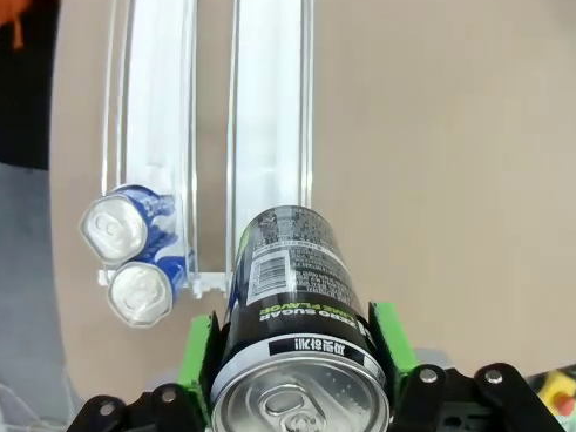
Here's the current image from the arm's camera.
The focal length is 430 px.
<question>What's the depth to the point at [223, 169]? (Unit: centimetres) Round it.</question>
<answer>43 centimetres</answer>
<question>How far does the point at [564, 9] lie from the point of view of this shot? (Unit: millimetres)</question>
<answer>443 millimetres</answer>
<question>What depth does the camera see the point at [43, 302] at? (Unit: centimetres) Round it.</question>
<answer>131 centimetres</answer>
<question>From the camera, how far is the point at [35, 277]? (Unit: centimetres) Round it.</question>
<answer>130 centimetres</answer>
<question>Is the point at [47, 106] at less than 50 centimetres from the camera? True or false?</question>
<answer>false</answer>
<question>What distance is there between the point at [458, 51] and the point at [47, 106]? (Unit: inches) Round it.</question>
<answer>35 inches</answer>
